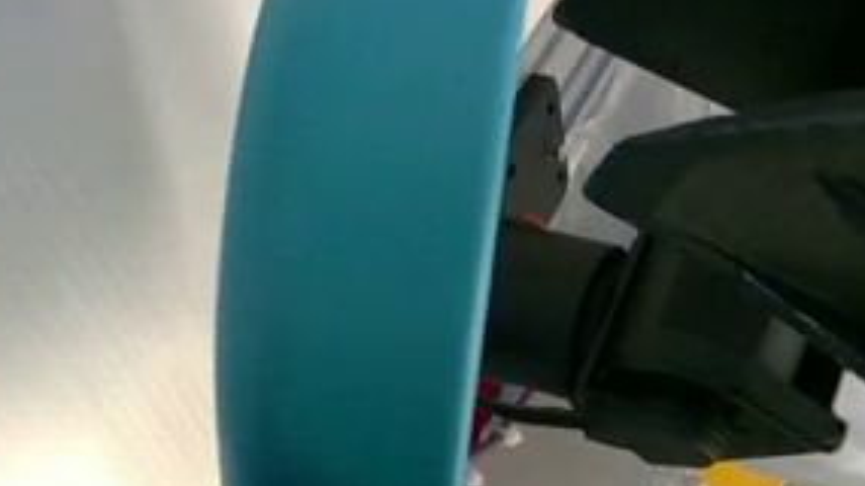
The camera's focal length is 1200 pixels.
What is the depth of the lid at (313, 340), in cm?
6.4
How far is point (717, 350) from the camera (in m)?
0.391
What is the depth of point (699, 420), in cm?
39.9
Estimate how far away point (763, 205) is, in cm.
19.5
